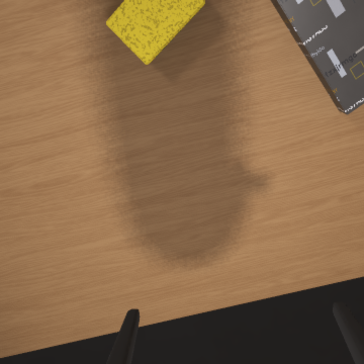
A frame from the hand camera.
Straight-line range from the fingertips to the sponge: 31.7 cm.
